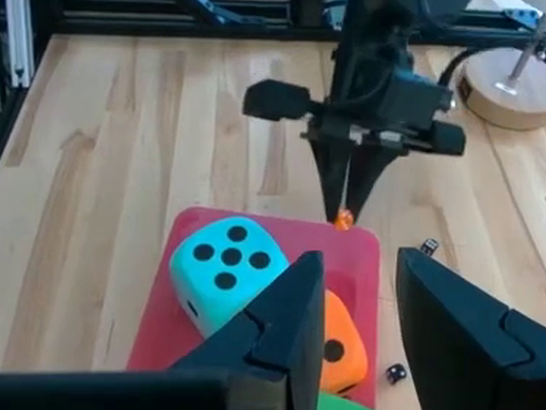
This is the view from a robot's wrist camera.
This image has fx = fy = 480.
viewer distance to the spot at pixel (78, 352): 17 in.
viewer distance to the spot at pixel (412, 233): 20 in.
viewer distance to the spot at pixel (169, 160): 22 in.
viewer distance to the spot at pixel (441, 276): 3 in.
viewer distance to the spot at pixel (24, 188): 21 in.
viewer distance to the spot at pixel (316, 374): 4 in.
